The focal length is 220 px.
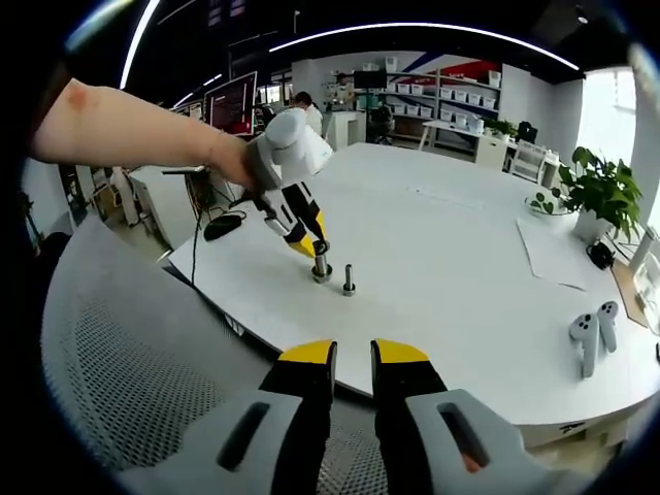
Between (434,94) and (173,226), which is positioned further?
(434,94)

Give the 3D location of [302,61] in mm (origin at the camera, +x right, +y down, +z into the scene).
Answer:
(-1151, -5187, 4368)

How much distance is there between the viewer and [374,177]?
2.477ft

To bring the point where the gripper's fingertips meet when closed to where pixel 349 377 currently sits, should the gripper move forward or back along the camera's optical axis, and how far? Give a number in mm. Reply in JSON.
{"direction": "forward", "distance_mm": 114}

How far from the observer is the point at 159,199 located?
1496 millimetres

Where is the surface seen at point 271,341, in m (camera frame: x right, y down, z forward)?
(-0.105, 0.138, 0.284)

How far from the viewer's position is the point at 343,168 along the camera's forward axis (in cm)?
84.9

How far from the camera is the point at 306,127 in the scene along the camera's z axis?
0.627ft

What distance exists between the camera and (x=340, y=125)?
3419 mm

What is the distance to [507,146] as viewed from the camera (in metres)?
2.203

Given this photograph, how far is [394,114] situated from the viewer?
4730 mm

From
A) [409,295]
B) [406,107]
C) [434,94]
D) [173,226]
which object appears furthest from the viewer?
[406,107]

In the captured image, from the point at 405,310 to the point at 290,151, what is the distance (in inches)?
10.80

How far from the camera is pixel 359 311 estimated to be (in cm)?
32.3

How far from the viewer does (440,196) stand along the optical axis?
2.079ft

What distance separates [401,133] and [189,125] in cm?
566.4

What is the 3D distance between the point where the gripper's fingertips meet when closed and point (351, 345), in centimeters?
17.2

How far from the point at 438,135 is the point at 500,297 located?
5214 millimetres

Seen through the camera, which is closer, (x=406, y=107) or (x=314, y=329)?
(x=314, y=329)

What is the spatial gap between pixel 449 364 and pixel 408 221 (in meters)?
0.358

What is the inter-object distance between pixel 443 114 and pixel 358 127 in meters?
2.232

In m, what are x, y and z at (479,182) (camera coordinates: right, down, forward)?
(0.566, -0.272, 0.761)

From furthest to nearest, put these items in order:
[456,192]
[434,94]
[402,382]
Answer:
1. [434,94]
2. [456,192]
3. [402,382]

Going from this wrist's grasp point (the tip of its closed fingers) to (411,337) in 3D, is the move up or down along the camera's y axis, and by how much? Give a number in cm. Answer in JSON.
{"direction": "down", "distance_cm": 7.4}

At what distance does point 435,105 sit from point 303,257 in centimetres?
545.2

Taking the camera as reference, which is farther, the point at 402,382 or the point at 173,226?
the point at 173,226

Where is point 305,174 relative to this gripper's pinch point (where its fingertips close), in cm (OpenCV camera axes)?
(-5.1, -13.0, 8.8)
